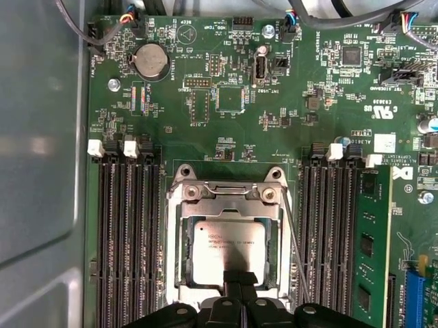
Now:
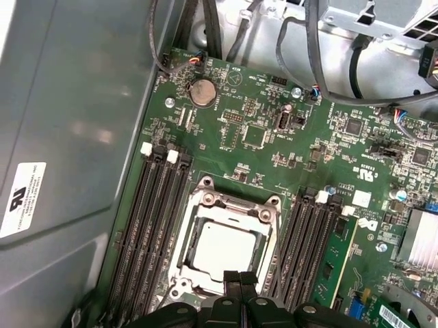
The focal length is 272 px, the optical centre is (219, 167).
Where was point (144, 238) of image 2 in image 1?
[126, 262]
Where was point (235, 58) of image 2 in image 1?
[184, 12]
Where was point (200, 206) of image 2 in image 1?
[183, 204]
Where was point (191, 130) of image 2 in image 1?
[150, 112]
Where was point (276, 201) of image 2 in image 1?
[279, 174]
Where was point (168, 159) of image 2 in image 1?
[126, 154]
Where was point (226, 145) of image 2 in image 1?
[197, 119]
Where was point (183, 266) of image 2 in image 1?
[182, 287]
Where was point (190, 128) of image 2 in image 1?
[148, 110]
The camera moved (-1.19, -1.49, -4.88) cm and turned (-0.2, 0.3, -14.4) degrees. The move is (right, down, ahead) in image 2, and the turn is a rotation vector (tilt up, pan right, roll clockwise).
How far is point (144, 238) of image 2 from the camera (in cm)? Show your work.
Same point in image 1: (126, 262)
Lens distortion: small
With the camera's turn undone = (126, 262) rotated by (0.2, -0.3, 14.4) degrees = (104, 235)
Shift in x = 104 − 144 = -40 px
Pixels from centre = 104 − 219 = -115 px
Depth = (focal length × move right − pixels from centre × move ahead) / shift = (272 × (-1.19) − (-115) × (-4.88)) / (-40) = (-323.68 − 561.2) / (-40) = -884.88 / (-40) = 22.1 cm
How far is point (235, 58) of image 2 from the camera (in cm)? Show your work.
Same point in image 1: (184, 12)
Lens distortion: small
With the camera's turn undone = (184, 12) rotated by (0.2, -0.3, 14.4) degrees = (222, 7)
Shift in y = 7 − 58 = -51 px
Pixels from centre = 7 − 167 = -160 px
Depth = (focal length × move down − pixels from centre × move ahead) / shift = (272 × (-1.49) − (-160) × (-4.88)) / (-51) = (-405.28 − 780.8) / (-51) = -1186.08 / (-51) = 23.3 cm
